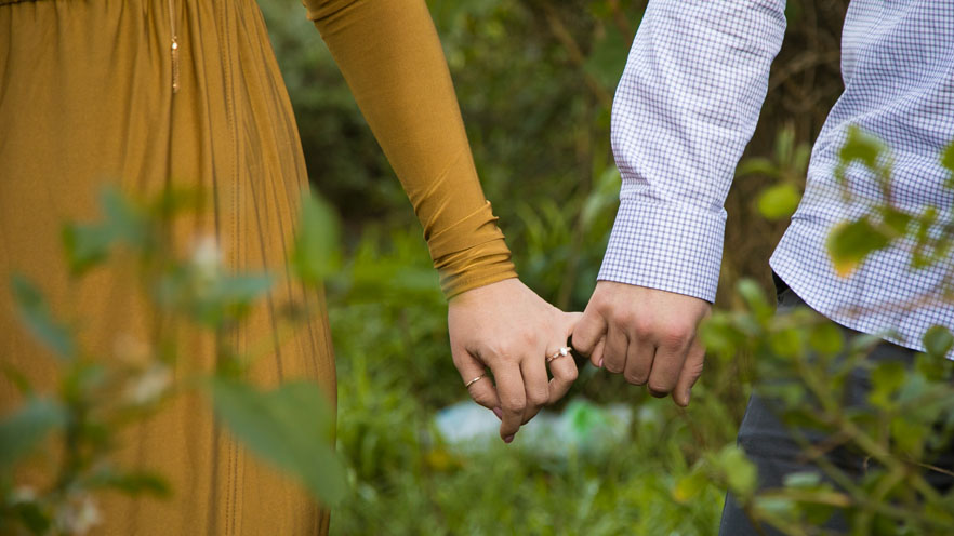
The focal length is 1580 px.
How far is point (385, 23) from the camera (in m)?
1.276
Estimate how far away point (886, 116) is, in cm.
115.9
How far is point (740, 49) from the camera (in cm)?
124.2
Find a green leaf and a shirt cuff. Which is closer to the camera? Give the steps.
Green leaf: at (286, 431), depth ≈ 71.5 cm
Shirt cuff: at (665, 248), depth ≈ 123.1 cm
Compare the depths: 71.5 < 123.1
Closer to the camera: green leaf
